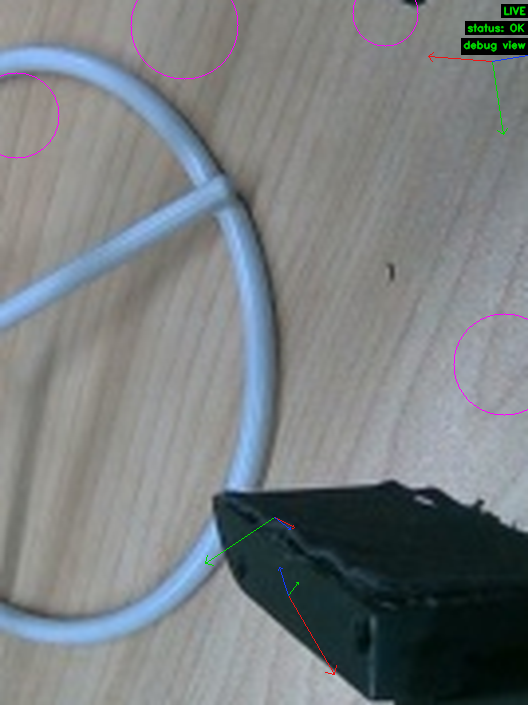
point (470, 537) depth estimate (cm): 8
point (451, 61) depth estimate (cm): 14
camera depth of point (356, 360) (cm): 16
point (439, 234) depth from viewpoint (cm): 15
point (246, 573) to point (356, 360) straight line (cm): 7
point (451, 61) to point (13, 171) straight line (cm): 11
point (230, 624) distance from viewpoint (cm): 17
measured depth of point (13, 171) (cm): 20
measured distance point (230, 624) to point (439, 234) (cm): 9
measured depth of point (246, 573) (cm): 9
